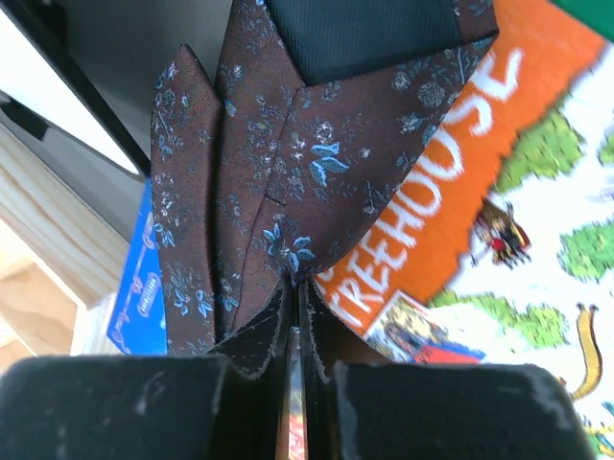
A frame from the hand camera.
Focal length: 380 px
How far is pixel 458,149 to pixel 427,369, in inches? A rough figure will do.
~3 in
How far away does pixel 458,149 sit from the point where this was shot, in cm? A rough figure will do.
~10 cm
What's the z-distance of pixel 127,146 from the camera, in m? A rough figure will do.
~0.14 m
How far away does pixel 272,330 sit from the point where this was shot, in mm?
~91 mm
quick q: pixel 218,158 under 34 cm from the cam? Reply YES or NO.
YES
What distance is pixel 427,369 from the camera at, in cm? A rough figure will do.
~3 cm
